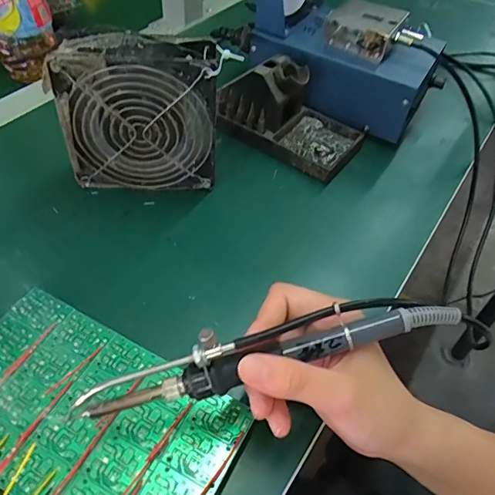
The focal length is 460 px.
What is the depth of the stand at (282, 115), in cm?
45.0
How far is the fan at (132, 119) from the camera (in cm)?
37.2
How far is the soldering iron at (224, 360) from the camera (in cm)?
23.3
